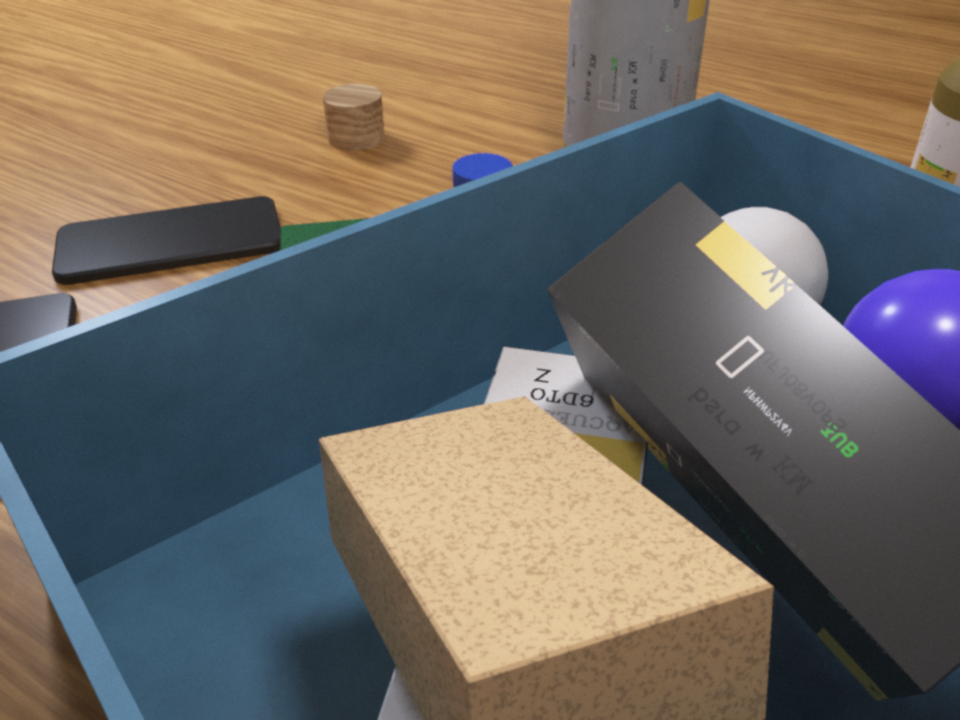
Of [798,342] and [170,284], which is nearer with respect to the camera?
[798,342]

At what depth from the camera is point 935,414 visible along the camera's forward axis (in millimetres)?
265

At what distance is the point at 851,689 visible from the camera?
0.348 m

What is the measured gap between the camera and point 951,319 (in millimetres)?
296

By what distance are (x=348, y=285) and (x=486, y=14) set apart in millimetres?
679

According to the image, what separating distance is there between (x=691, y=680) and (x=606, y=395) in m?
0.170

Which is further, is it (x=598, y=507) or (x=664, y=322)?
(x=664, y=322)

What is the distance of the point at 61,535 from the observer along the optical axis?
373mm

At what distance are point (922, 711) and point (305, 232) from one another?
40.6 centimetres

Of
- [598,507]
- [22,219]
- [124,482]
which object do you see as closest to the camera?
[598,507]

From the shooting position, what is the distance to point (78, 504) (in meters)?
0.370

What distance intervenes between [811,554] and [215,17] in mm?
922

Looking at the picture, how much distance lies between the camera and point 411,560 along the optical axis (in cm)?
22.6

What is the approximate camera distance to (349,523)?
0.275 meters

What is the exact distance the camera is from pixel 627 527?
23.5cm

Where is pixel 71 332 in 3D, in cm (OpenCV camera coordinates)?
(-14.9, -1.0, 33.4)

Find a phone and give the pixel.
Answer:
(165, 239)

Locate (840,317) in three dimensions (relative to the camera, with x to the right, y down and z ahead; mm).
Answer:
(193, -23, 490)
